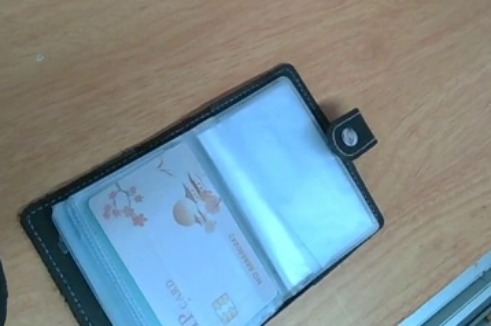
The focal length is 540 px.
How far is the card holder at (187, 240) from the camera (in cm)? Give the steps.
Physical size ≈ 15.4 cm
Opposite edges: (77, 319), (352, 163)
Apparent size = √((352 − 77)² + (319 − 163)²) = 316 px
Distance = focal length × physical size ÷ apparent size = 540 × 15.4 ÷ 316 = 26.3 cm
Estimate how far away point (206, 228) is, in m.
0.25
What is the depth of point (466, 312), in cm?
31.5
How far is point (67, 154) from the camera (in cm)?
24.2
